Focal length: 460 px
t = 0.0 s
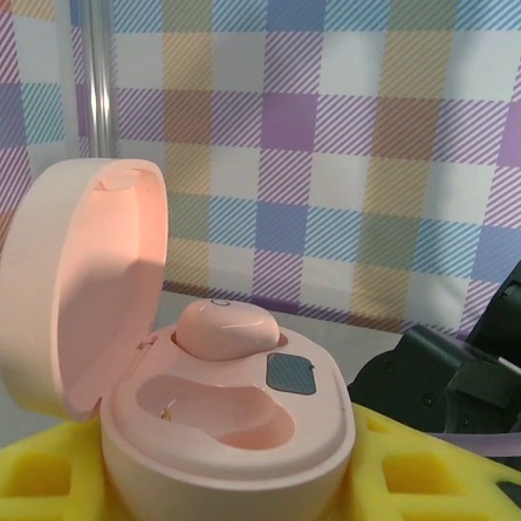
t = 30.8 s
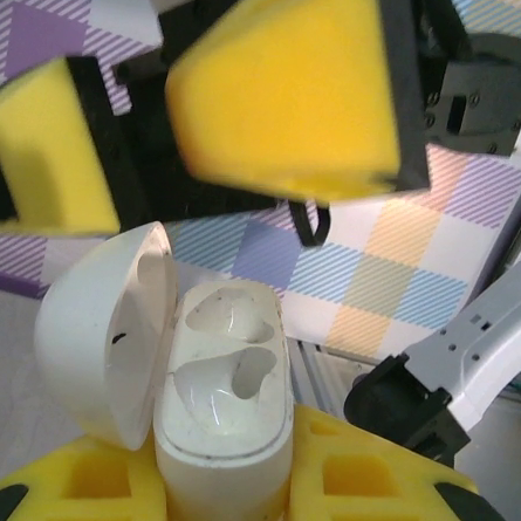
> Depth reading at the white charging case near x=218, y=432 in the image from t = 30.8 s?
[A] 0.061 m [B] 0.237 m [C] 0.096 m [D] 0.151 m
[A]
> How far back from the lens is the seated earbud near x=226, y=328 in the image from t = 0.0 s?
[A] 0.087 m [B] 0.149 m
[A]
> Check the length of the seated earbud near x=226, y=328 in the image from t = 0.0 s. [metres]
0.021 m.
